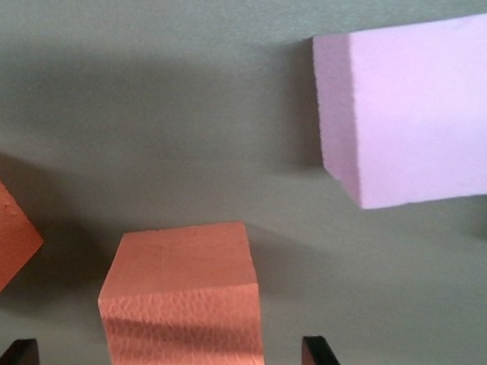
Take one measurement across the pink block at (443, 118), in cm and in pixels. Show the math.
Real size ≈ 5.7 cm
Edges: (432, 22), (453, 195)
Apparent size = √((453 - 432)² + (195 - 22)²) = 174 px
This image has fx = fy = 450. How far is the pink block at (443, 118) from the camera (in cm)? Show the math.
Distance = focal length · real size / apparent size = 450 · 5.7 / 174 = 14.7 cm
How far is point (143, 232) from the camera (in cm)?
22.0
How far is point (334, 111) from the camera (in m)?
0.17
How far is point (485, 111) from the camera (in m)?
0.14
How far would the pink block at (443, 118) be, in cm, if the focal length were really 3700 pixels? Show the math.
Distance = focal length · real size / apparent size = 3700 · 5.7 / 174 = 121.2 cm
